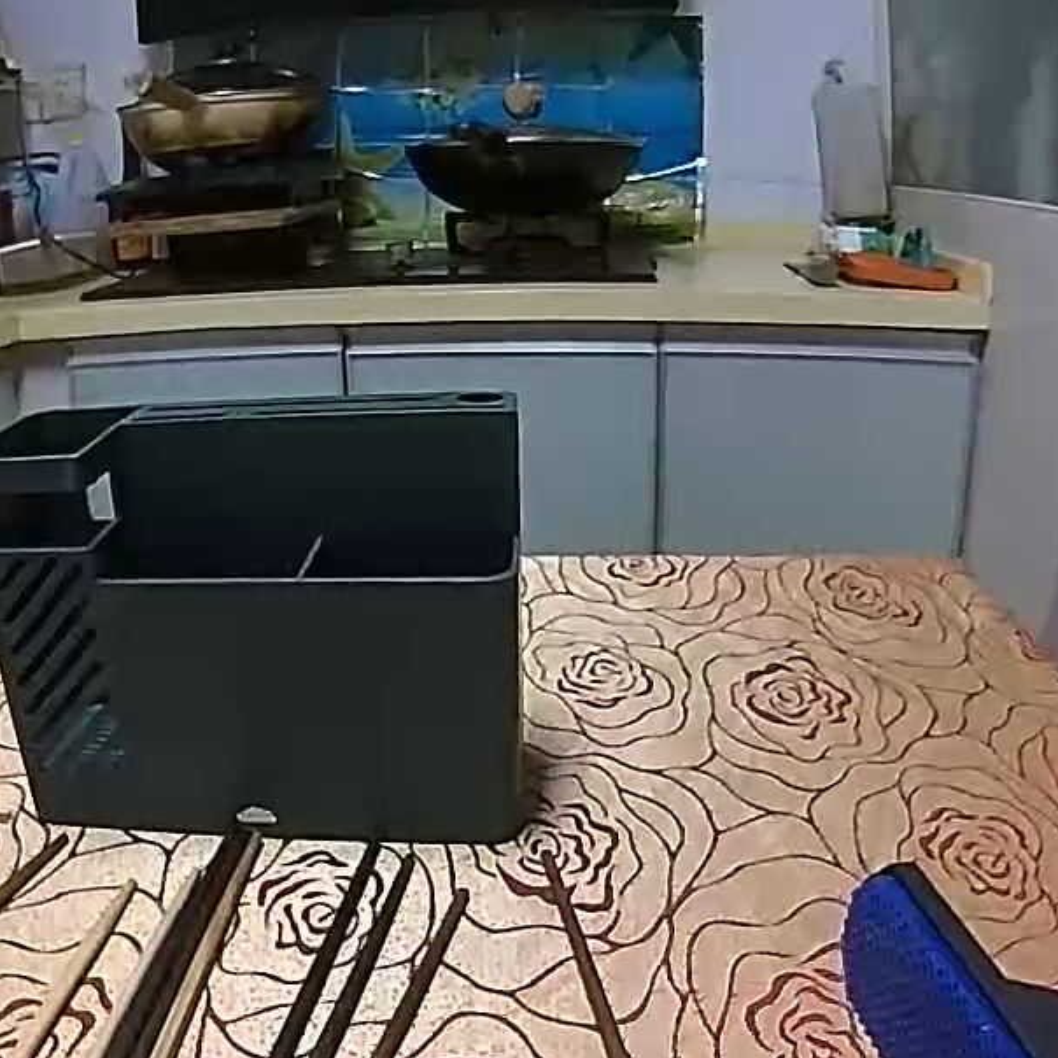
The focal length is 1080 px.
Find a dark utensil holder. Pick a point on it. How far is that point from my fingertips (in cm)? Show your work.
Where the fingertips would meet: pixel (420, 884), depth ≈ 12.9 cm
Dark utensil holder: pixel (247, 612), depth ≈ 38.8 cm
Ahead = object depth - fingertip depth = 38.8 - 12.9 = 25.9 cm
Right of the fingertips ≈ -6.0 cm
Down from the fingertips ≈ -2.7 cm
Distance = √(ahead² + right² + down²) = √(25.9² + (-6.0)² + (-2.7)²) = 26.7 cm
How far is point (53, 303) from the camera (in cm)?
133.7
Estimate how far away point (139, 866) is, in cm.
41.2
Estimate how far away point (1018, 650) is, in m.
0.532
